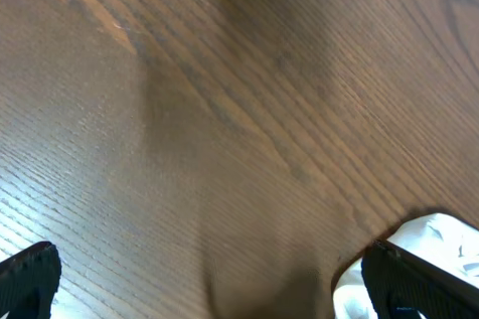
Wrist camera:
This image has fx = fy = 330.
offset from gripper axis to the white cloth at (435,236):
20.6cm to the right and 13.7cm down.
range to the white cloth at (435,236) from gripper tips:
29.4cm.
